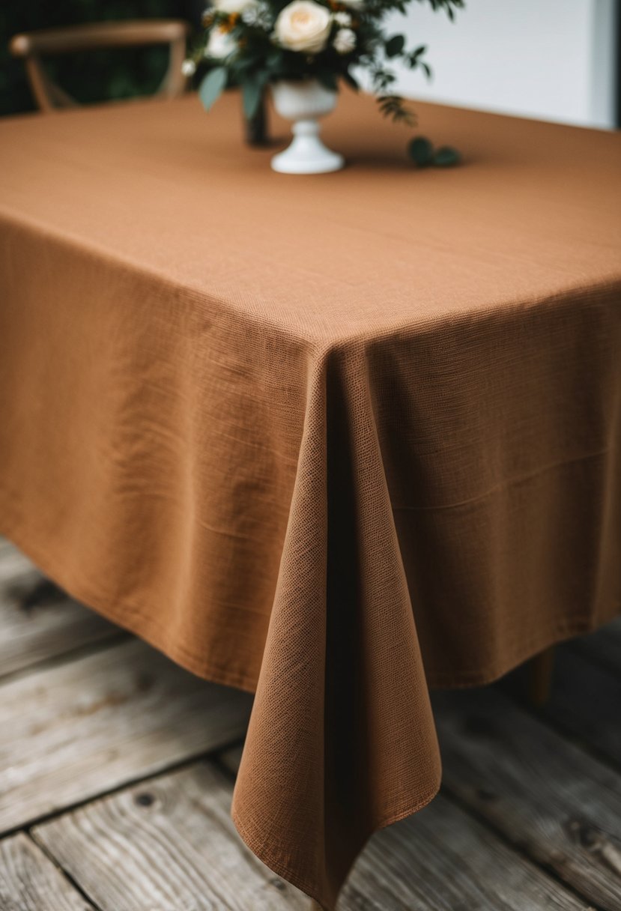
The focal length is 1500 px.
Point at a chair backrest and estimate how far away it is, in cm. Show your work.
Pixel: (94, 41)
Opposite edges: (16, 55), (185, 41)
Size in pixels = sqrt((185 - 16)^2 + (55 - 41)^2) = 170 px
Real size ≈ 36.9 cm
Distance from the camera = focal length * real size / size in pixels = 1500 * 36.9 / 170 = 325.6 cm
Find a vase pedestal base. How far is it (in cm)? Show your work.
Pixel: (307, 152)
Opposite edges: (275, 155), (341, 155)
Size in pixels = 341 - 275 = 66 px
Real size ≈ 10.3 cm
Distance from the camera = focal length * real size / size in pixels = 1500 * 10.3 / 66 = 234.1 cm
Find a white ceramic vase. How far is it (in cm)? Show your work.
Pixel: (305, 126)
Opposite edges: (300, 81), (309, 173)
Size in pixels = sqrt((309 - 300)^2 + (173 - 81)^2) = 92 px
Real size ≈ 14.3 cm
Distance from the camera = focal length * real size / size in pixels = 1500 * 14.3 / 92 = 233.2 cm
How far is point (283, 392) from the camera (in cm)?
171.5
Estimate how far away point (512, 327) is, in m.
1.746
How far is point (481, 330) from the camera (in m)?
1.727
